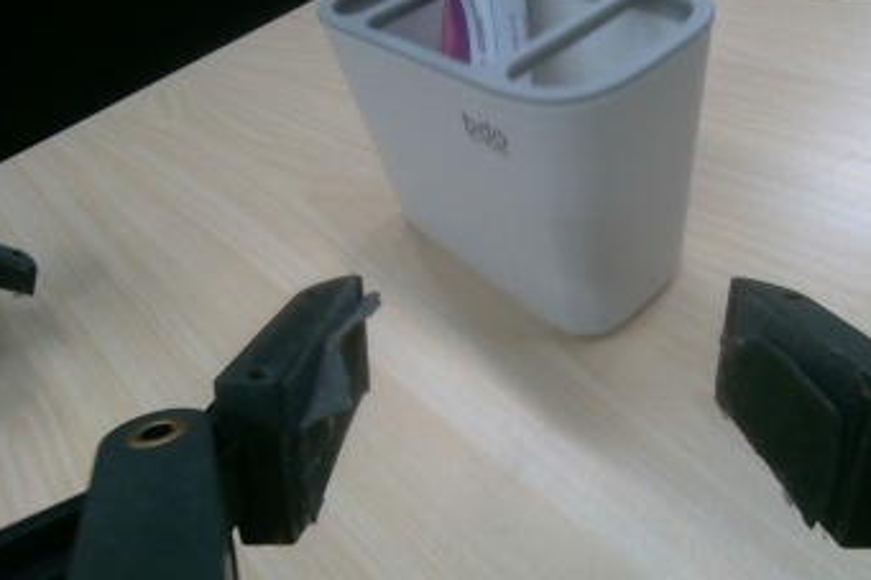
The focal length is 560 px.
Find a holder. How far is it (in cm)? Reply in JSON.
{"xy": [540, 159], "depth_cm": 16.6}
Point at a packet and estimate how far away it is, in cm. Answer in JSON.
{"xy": [486, 6], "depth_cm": 20.4}
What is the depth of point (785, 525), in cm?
17.0
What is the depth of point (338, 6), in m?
0.223
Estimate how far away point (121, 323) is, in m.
0.284
